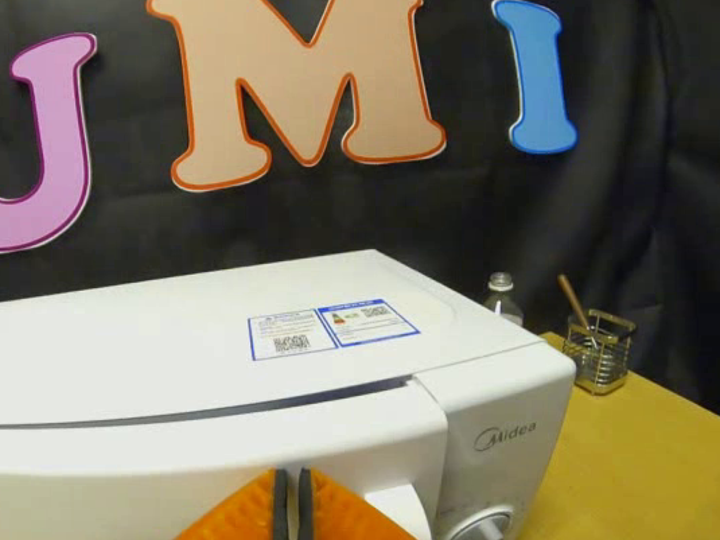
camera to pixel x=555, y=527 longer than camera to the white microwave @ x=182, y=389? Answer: yes
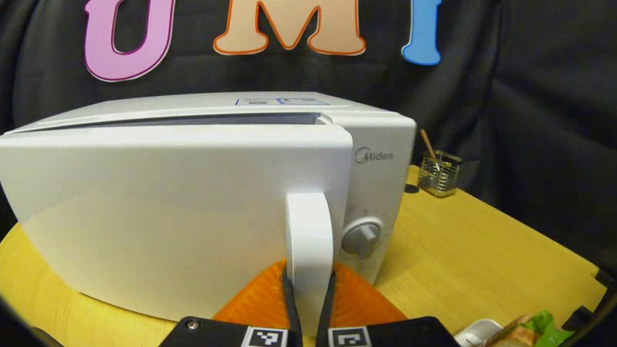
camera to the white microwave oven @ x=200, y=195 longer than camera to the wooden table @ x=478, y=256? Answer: no
